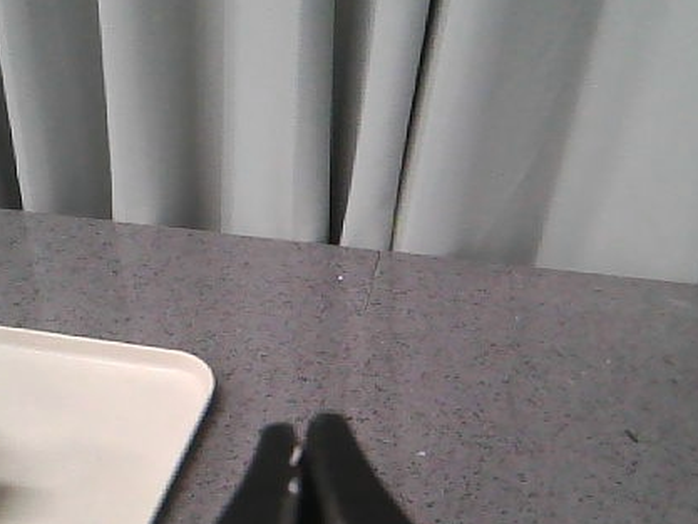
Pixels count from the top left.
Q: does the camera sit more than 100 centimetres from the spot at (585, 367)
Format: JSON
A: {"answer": false}
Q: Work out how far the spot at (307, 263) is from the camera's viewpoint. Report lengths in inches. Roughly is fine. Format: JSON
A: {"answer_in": 25}
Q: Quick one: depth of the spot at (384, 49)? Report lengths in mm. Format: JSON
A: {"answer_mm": 586}
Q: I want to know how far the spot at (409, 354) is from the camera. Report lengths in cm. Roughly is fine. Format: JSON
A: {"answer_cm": 55}
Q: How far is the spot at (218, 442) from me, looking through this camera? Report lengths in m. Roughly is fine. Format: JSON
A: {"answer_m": 0.46}
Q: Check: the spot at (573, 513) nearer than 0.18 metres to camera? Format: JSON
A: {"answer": false}
